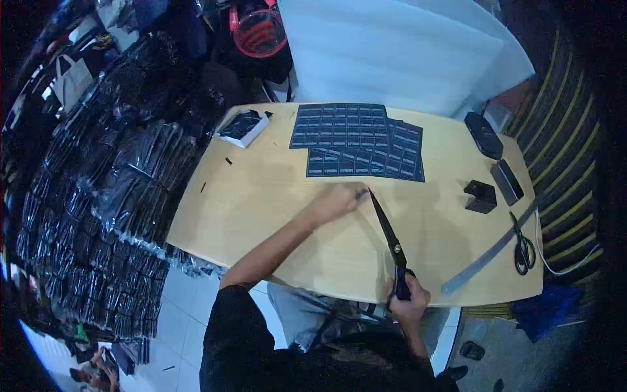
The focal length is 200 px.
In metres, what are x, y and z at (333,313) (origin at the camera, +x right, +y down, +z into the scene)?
(0.100, 0.369, 0.557)

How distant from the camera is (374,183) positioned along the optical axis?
455 millimetres

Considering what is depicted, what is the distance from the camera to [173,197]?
53.6 cm

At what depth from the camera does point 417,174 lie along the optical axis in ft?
1.452

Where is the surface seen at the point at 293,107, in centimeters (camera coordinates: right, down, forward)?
(-3.2, -32.5, 67.0)

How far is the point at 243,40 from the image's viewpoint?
589mm

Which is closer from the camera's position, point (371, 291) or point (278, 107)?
point (371, 291)

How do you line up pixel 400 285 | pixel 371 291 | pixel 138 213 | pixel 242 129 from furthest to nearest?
pixel 242 129, pixel 138 213, pixel 371 291, pixel 400 285

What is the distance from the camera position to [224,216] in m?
0.501

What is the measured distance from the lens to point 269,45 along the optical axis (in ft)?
2.035

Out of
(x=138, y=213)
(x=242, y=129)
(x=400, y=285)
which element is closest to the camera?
(x=400, y=285)

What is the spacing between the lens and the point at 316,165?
52.0 cm

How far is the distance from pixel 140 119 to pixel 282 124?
0.659 meters

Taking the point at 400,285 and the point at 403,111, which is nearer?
the point at 400,285

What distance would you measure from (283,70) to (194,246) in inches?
34.79

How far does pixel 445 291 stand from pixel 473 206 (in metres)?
0.223

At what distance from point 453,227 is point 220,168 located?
67.2cm

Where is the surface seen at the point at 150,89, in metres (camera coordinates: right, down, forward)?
(-0.691, -0.493, 0.612)

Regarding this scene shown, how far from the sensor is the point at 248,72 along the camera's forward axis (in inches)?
34.44

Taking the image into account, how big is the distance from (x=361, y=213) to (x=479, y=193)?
0.331 m

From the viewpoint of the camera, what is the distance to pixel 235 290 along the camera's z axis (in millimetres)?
310

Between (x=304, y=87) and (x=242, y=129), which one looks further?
(x=304, y=87)

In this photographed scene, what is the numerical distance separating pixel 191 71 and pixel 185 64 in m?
0.054
